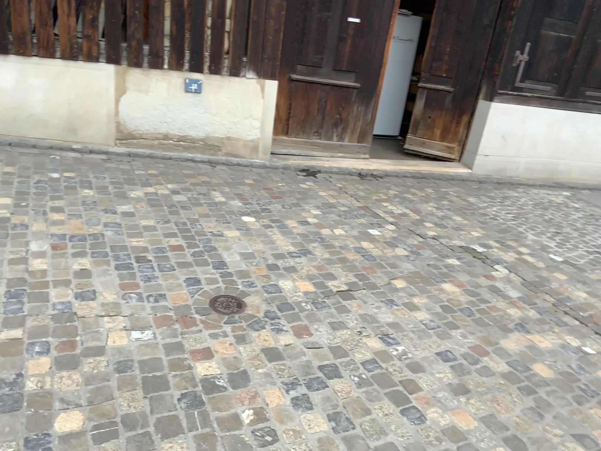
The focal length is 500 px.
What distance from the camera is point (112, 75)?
14.1 feet

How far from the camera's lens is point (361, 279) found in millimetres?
3004

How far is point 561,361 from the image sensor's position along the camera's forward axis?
2.45 metres

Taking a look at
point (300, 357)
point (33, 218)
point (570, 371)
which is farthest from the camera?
point (33, 218)

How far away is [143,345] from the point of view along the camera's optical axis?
2.13 meters

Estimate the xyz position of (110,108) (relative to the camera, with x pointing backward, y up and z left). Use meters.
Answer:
(-4.40, 1.04, 1.64)

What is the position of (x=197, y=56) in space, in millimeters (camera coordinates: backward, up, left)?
(-4457, 1515, 881)

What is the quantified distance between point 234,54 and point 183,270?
2.54 m

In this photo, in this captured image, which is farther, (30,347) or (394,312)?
(394,312)

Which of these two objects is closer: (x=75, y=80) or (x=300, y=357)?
(x=300, y=357)

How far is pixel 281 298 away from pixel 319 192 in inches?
75.9

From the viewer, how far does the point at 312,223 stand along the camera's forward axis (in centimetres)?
375

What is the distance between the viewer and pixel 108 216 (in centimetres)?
326

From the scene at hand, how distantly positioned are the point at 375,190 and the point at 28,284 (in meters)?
3.24

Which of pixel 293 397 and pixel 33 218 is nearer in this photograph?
pixel 293 397

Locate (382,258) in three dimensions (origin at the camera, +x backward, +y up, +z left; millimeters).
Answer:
(-3334, -218, -582)

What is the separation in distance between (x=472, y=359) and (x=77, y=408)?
1722 millimetres

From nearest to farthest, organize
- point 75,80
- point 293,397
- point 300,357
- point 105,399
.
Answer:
point 105,399 → point 293,397 → point 300,357 → point 75,80

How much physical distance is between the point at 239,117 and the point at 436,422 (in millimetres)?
3545

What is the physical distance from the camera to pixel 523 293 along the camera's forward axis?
3.11m

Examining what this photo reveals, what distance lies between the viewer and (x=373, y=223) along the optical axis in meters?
3.95

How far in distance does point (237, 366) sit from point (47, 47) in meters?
3.32

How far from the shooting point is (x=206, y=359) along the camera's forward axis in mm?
2111
